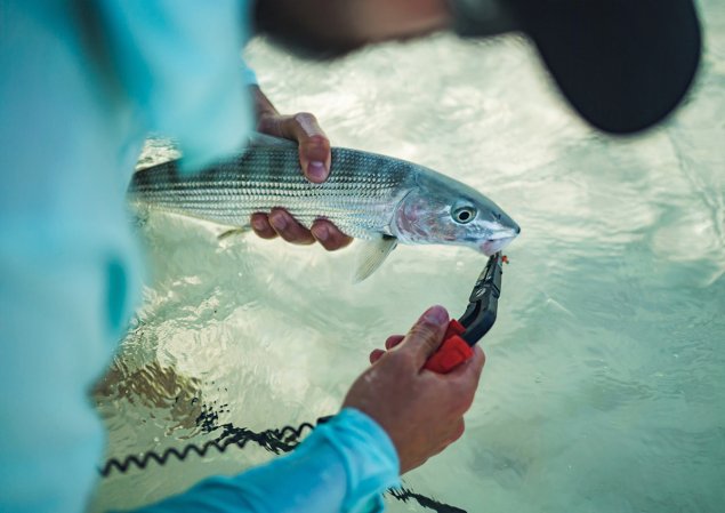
The depth gap between the fishing pliers at 470,320 and the farther spot at 634,417 is 24.6 centimetres.
The scene depth at the spot at 141,328 is 87.1 centimetres.
Seen from the camera, the spot at 176,334 lies at a depth of 88.3 centimetres.
The spot at 630,395 lies at roughly 86.3 centimetres from the camera.
